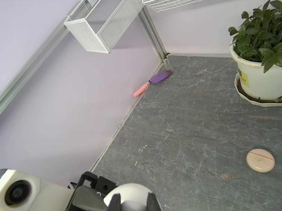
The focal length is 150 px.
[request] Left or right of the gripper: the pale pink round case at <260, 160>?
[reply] right
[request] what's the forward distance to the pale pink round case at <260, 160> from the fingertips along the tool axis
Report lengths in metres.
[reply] around 0.194 m
